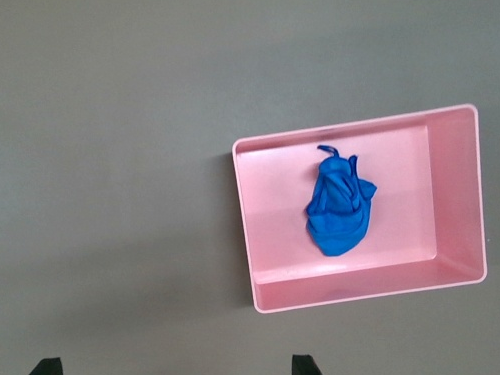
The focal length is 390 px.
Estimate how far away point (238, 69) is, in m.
0.589
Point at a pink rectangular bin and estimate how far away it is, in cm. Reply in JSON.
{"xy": [424, 243], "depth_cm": 62.2}
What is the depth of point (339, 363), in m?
0.655
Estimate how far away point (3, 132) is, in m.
0.611
